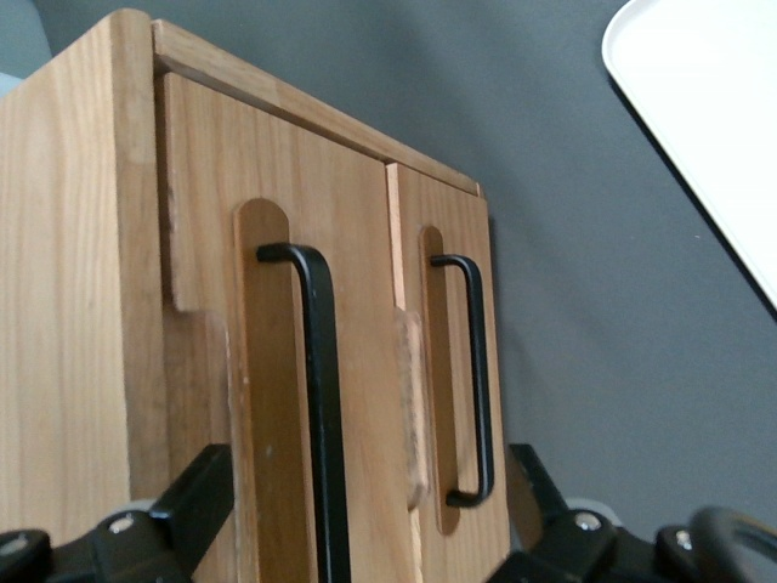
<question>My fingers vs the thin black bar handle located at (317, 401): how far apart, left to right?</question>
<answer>Around 2.0 cm left.</answer>
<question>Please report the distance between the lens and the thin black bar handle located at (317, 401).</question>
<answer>Its depth is about 18.3 cm.</answer>
